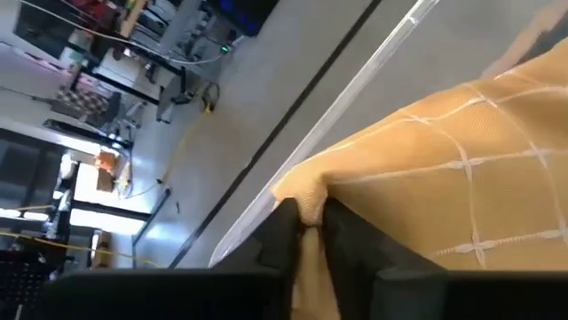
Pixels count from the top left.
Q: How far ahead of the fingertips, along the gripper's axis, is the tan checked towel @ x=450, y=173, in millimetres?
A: 10 millimetres more.
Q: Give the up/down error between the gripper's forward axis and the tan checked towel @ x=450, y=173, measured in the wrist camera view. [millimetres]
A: 12 millimetres up in the tool frame.
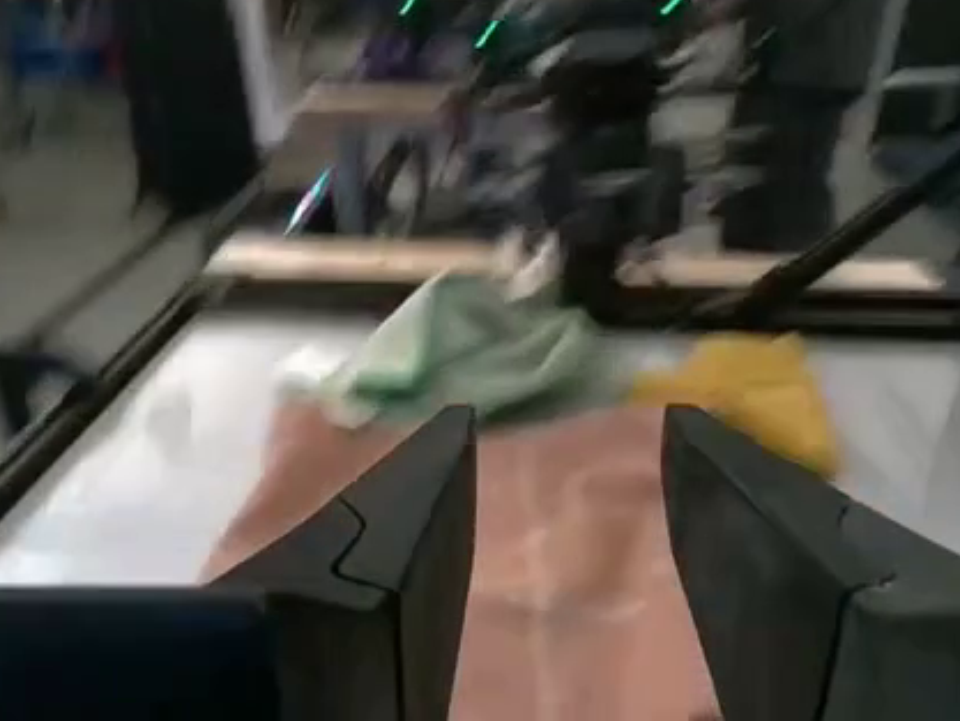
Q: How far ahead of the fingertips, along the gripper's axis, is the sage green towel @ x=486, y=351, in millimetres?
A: 385 millimetres more.
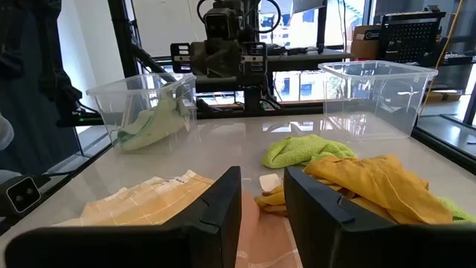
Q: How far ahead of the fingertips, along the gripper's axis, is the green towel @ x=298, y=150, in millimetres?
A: 320 millimetres more.
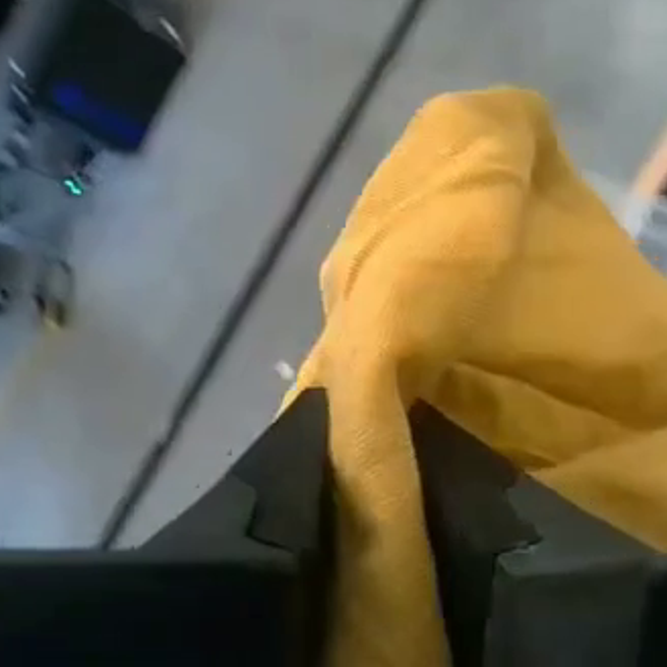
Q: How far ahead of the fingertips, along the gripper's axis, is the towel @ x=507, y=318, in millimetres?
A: 15 millimetres more.
